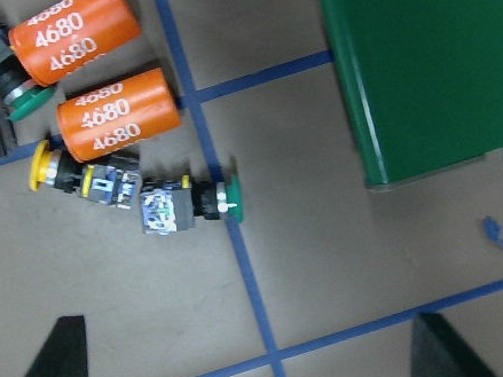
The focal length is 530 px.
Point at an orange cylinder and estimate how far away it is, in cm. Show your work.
Location: (88, 24)
Opposite edges: (21, 62), (126, 2)
Size in the image = sqrt((126 - 21)^2 + (62 - 2)^2) = 121 px
Real size ≈ 8.1 cm
Depth = focal length * real size / size in the image = 530 * 8.1 / 121 = 35.5 cm
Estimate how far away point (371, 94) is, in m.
0.351
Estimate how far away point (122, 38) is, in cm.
36.8
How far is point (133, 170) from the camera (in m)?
0.398
